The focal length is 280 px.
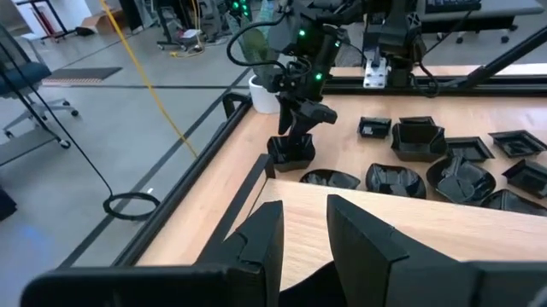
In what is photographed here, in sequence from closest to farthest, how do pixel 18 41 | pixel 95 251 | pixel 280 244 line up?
1. pixel 280 244
2. pixel 95 251
3. pixel 18 41

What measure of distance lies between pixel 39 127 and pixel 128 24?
11.541 ft

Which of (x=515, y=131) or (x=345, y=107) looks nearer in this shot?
(x=515, y=131)

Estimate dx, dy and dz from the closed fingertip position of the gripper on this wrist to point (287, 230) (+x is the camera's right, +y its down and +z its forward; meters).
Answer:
(0.000, 0.045, 0.127)

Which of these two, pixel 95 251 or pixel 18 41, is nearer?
pixel 95 251

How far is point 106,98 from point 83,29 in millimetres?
3549

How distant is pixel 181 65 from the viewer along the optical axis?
3.749 m

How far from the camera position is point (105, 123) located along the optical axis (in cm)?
272.9

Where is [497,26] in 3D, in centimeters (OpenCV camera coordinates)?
(71.6, -41.7, 88.2)

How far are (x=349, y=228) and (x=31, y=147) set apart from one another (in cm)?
304.8

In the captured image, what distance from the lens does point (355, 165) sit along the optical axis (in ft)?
1.655

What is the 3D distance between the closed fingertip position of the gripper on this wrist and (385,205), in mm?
160

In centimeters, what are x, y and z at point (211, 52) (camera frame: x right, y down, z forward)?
(-92.7, -150.3, 399.4)

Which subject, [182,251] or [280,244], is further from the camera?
[182,251]

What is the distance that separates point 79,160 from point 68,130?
70.6 centimetres

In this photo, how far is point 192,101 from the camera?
2.839m

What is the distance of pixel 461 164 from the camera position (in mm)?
430

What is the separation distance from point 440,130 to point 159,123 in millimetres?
2508

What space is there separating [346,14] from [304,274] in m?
0.385

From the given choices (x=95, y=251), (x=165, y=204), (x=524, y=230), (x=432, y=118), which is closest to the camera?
(x=524, y=230)

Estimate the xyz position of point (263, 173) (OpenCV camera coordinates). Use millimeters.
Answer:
(-12, 17, 269)

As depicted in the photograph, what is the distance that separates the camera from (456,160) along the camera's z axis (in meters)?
0.439

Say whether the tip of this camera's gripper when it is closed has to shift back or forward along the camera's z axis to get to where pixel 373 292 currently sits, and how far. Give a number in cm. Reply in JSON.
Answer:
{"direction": "back", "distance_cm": 4.4}

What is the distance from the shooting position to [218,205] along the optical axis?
0.476 meters

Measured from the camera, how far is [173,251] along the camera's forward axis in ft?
1.359

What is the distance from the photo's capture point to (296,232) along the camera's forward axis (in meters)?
0.234

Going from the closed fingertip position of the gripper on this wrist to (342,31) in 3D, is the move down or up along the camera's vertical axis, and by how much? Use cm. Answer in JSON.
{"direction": "up", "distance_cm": 22.6}
